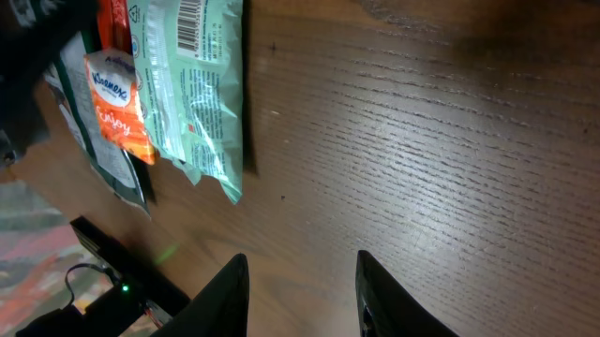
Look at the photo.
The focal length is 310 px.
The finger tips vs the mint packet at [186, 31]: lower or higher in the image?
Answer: lower
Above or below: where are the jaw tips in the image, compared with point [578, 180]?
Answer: below
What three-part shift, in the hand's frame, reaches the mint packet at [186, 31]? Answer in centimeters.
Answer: 5.6 left / 7.0 up / 9.3 forward
